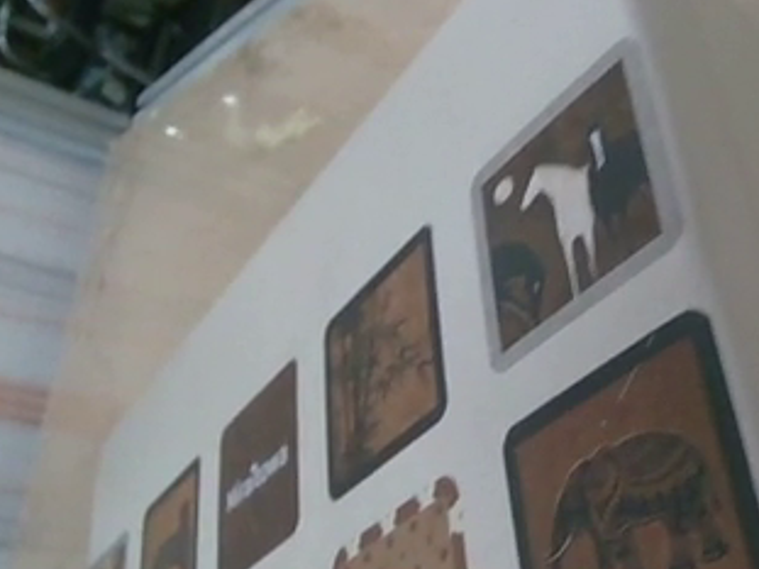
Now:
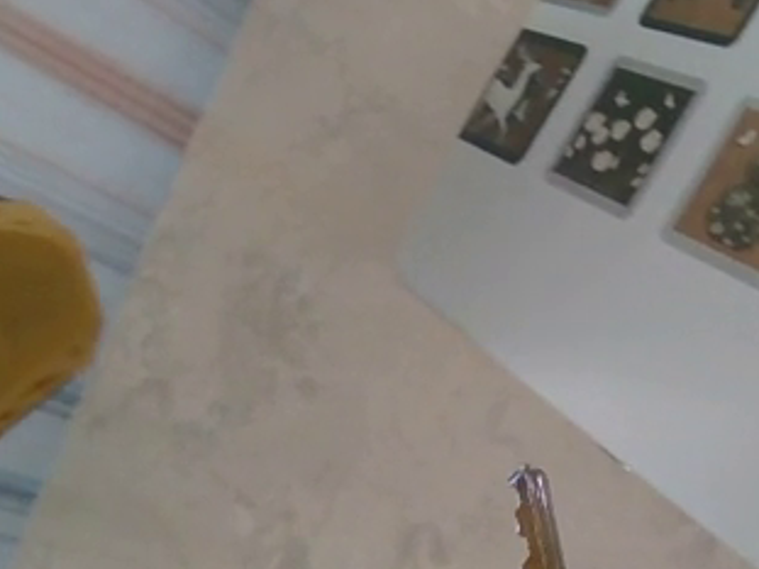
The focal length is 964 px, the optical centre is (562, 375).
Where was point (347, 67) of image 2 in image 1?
[109, 389]
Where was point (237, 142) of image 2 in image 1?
[58, 446]
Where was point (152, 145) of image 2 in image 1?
[19, 431]
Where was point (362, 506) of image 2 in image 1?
out of view
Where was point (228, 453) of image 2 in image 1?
out of view
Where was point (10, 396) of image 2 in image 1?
out of view
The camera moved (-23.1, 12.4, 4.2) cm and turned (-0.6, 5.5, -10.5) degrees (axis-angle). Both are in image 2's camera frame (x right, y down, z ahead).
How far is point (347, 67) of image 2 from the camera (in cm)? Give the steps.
Same point in image 1: (109, 389)
Lens distortion: small
Without the rotation = (109, 389) rotated by (0.6, -5.5, 10.5) degrees = (-3, 284)
Disparity in x = -3 - 347 = -350 px
Pixels from centre = -3 - 562 = -565 px
Depth = (focal length * move right - pixels from centre * move ahead) / disparity = (964 * (-23.1) - (-565) * 4.2) / (-350) = (-22268.4 - (-2373)) / (-350) = -19895.4 / (-350) = 56.8 cm
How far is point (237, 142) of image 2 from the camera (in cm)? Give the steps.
Same point in image 1: (58, 446)
Lens distortion: small
Without the rotation = (58, 446) rotated by (0.6, -5.5, 10.5) degrees = (-70, 333)
Disparity in x = -70 - 237 = -307 px
Pixels from centre = -70 - 562 = -632 px
Depth = (focal length * move right - pixels from centre * move ahead) / disparity = (964 * (-23.1) - (-632) * 4.2) / (-307) = (-22268.4 - (-2654.4)) / (-307) = -19614 / (-307) = 63.9 cm
